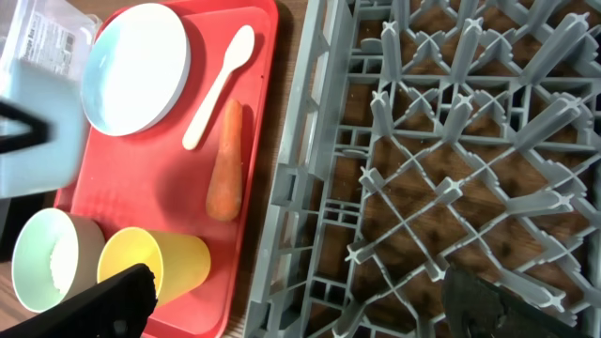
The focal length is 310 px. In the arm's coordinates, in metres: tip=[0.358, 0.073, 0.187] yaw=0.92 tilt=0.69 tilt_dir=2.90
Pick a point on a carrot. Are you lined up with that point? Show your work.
Carrot: at (223, 196)
Going straight down, the gripper lands at: (350, 254)
Offset right in the image ≈ -0.132 m
Offset up in the image ≈ 0.046 m
Image right, in the arm's axes = (cos(yaw), sin(yaw)) = (cos(0.92), sin(0.92)) = (0.606, 0.796)
Image up, in the arm's axes = (-sin(yaw), cos(yaw)) = (-0.796, 0.606)
Move = offset right · image right + offset up · image up = -0.132 · (0.606, 0.796) + 0.046 · (-0.796, 0.606) = (-0.117, -0.077) m
New position = tip + move = (0.358, 0.073) + (-0.117, -0.077) = (0.241, -0.004) m
Length of the move = √((-0.117)² + (-0.077)²) = 0.140 m
Lined up (within 0.02 m)? 0.140 ≥ 0.02, so no
